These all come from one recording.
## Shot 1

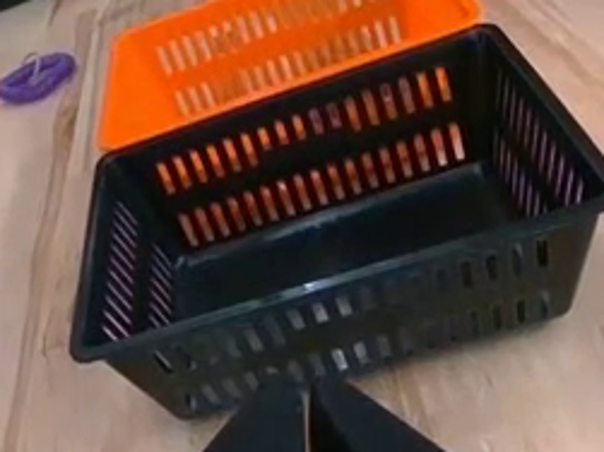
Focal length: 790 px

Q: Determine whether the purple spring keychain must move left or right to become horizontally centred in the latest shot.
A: Right
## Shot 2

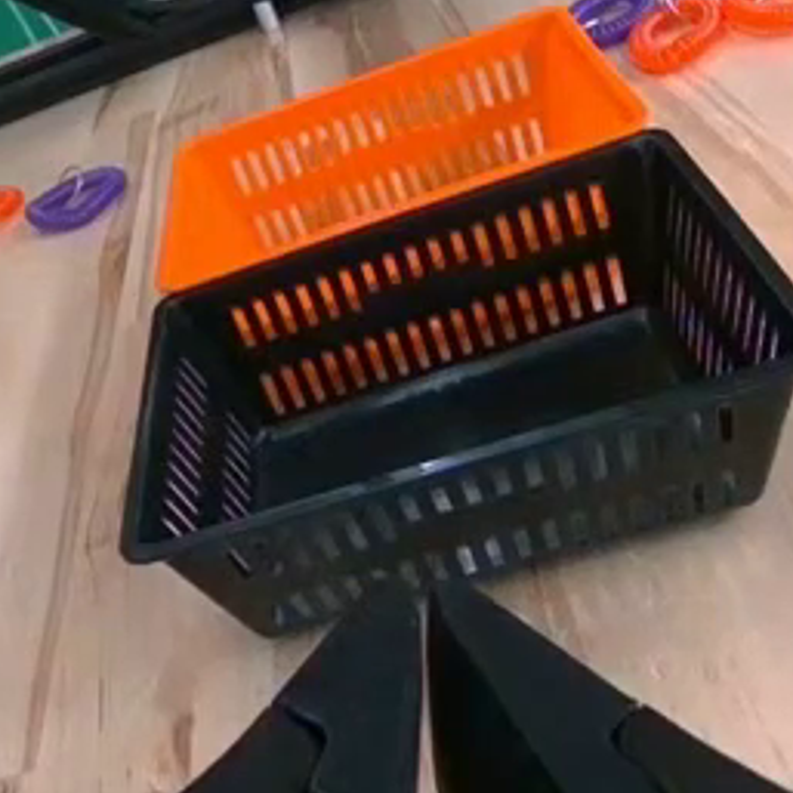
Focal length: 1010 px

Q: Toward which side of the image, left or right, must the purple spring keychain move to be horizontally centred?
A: Left
